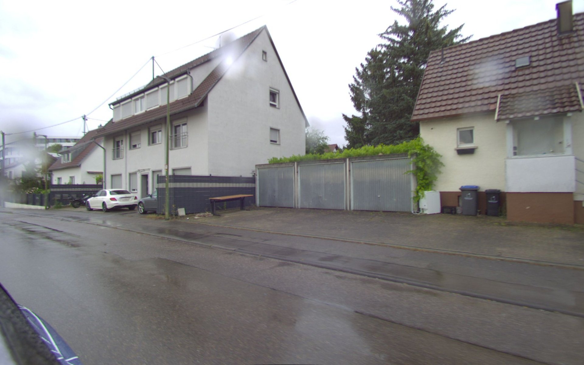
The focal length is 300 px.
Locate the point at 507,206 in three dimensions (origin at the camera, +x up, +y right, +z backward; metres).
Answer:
(-0.84, 7.51, -10.36)

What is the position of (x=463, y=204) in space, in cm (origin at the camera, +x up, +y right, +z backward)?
(-84, 668, -1155)

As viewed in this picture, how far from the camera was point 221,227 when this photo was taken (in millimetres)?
11142

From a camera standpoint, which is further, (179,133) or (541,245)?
(179,133)

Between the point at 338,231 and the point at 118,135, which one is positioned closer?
the point at 338,231

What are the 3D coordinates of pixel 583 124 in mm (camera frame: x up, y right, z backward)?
(1701, 9143, -9373)

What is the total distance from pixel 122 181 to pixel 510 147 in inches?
1014

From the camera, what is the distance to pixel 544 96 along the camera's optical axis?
9371 mm

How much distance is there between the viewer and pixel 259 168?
17.3 metres

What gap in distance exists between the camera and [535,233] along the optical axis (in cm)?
770

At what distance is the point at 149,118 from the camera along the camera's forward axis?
828 inches

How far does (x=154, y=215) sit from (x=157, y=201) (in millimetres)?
1340

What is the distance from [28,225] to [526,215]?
19.7 m

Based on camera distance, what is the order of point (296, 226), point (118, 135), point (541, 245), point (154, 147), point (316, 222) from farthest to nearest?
point (118, 135) > point (154, 147) > point (316, 222) > point (296, 226) > point (541, 245)

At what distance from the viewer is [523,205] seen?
30.5 ft

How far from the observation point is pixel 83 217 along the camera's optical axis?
56.9 ft

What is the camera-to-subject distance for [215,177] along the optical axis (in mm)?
18026

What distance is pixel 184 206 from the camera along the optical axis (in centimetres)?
1417

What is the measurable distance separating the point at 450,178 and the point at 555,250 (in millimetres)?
5754

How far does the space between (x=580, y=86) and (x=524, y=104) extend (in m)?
1.40

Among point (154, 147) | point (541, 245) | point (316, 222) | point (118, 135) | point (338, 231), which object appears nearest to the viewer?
point (541, 245)

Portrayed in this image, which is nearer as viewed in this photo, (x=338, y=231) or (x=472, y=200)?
(x=338, y=231)

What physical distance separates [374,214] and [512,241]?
17.6 feet
